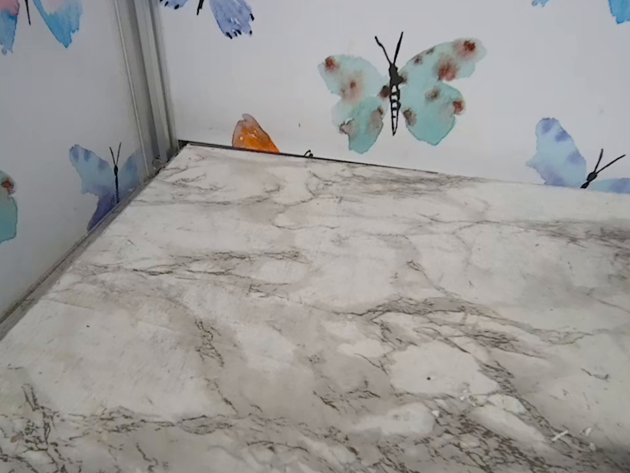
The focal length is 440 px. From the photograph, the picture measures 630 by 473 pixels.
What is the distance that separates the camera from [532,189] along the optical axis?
0.444 meters

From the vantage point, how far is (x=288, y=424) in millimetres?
221

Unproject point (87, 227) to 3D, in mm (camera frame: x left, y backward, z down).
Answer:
(235, -432, -8)

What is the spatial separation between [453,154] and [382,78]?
10.3 centimetres

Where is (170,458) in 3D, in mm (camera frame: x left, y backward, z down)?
(72, -200, 103)

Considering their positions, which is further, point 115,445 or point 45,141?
point 45,141

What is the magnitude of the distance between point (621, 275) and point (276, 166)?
0.299m

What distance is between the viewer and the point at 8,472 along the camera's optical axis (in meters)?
0.186

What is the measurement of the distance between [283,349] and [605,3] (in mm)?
379

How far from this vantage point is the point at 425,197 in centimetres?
41.8

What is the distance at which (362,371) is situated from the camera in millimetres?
253

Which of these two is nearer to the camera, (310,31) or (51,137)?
(51,137)

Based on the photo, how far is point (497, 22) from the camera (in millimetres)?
430

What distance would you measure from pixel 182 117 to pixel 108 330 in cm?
32.4

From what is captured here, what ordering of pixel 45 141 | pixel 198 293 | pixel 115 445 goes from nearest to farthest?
pixel 115 445 < pixel 198 293 < pixel 45 141

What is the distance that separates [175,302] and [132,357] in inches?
1.96

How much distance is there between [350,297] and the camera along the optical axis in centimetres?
30.3

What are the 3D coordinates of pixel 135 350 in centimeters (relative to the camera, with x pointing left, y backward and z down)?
(11.0, -25.2, 6.6)

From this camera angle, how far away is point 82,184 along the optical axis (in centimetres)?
42.0

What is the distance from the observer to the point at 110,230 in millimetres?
350

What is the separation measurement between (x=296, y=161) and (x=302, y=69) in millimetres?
90

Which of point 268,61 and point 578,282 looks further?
point 268,61

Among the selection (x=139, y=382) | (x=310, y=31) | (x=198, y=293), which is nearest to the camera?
(x=139, y=382)
